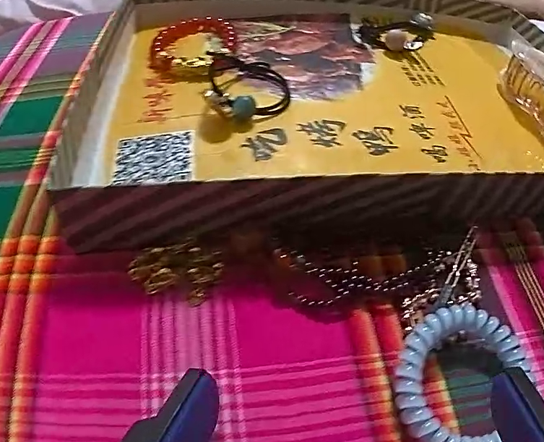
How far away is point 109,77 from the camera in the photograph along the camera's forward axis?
233mm

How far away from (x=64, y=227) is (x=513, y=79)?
275 mm

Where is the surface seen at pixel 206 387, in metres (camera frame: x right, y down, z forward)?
(-0.018, 0.043, 0.112)

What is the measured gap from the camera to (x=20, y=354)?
0.448ft

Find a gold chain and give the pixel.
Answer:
(175, 266)

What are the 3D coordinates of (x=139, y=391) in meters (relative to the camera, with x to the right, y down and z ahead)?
(-0.045, 0.053, 0.132)

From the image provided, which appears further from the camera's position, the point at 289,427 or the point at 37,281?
the point at 37,281

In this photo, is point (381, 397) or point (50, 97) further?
point (50, 97)

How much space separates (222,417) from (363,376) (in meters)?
0.048

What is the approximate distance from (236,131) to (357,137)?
60mm

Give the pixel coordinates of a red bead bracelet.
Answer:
(190, 38)

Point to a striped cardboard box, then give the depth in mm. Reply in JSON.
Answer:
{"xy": [363, 212], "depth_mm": 169}

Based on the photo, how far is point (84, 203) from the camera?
14.6 centimetres

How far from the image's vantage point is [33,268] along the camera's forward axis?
0.530 ft

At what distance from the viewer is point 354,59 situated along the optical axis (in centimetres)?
27.6

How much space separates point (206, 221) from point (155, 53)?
153 millimetres

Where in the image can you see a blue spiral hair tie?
(450, 378)

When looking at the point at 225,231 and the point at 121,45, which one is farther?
the point at 121,45

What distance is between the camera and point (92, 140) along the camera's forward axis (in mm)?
203

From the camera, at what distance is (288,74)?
10.04 inches

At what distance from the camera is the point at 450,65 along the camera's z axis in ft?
0.949
